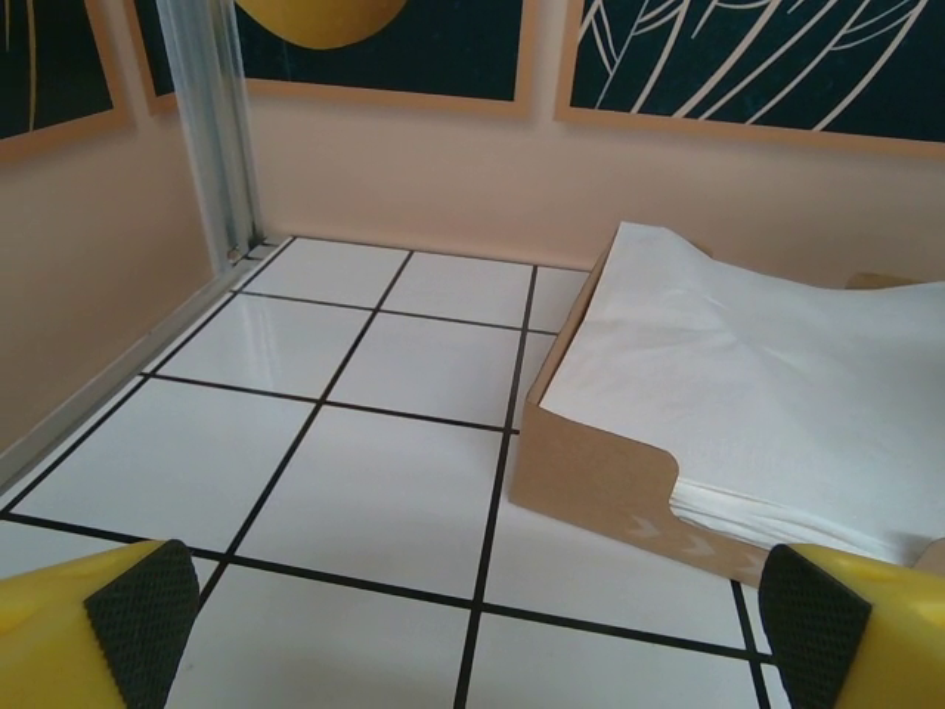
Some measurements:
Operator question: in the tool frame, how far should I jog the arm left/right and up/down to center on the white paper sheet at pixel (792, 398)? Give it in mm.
right by 144 mm and down by 61 mm
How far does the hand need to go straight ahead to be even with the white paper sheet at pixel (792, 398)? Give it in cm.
about 15.9 cm
